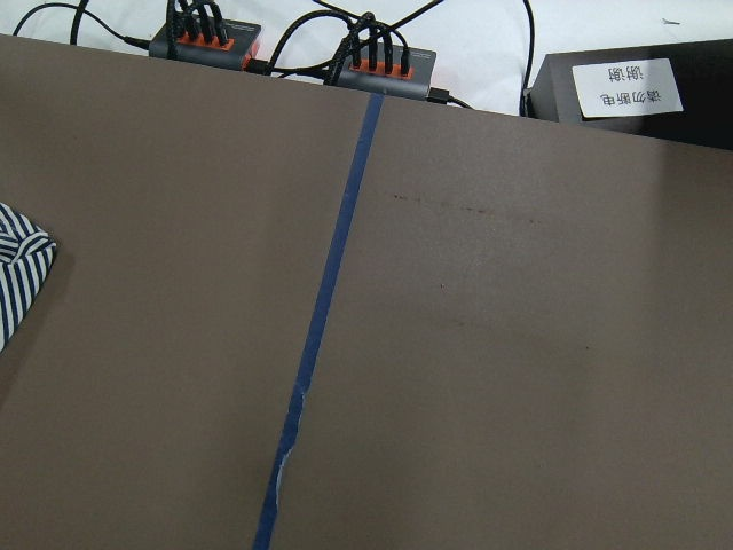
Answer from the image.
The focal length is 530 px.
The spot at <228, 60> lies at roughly 496 mm from the camera.
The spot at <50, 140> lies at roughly 401 mm from the camera.
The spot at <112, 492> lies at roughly 332 mm from the camera.
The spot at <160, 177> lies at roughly 389 mm from the camera.
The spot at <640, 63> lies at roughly 434 mm from the camera.
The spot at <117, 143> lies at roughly 398 mm from the camera.
